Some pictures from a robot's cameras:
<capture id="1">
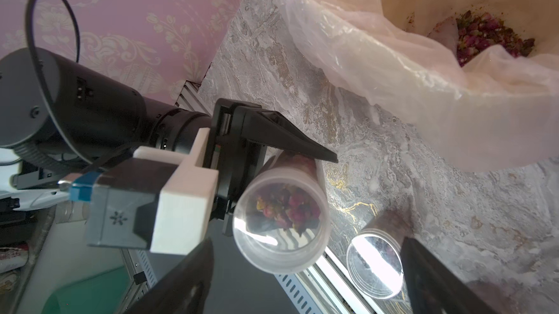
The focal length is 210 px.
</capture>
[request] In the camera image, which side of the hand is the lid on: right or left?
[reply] right
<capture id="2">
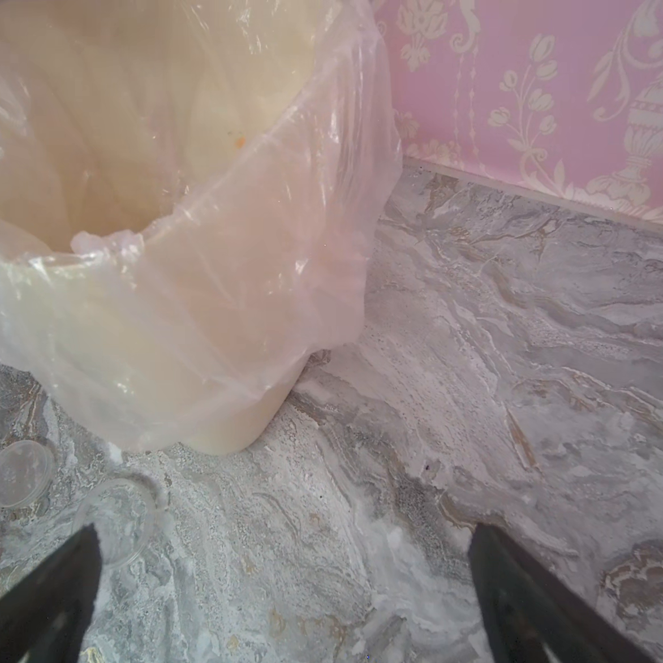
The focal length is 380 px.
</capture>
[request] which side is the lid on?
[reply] left
